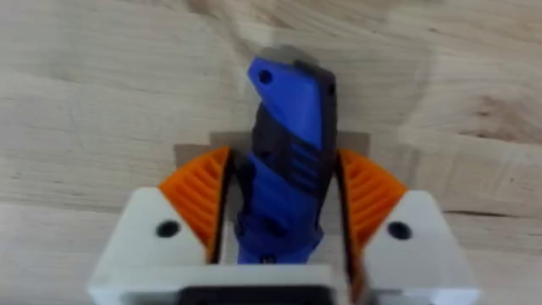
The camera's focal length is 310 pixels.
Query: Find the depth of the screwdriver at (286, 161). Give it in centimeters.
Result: 16.0 cm
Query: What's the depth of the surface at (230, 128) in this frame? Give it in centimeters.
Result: 18.9 cm
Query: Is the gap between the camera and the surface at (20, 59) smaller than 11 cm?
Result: no
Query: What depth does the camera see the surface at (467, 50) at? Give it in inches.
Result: 6.9 in
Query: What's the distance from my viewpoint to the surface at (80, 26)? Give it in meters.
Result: 0.163 m
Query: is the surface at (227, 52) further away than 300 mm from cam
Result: no
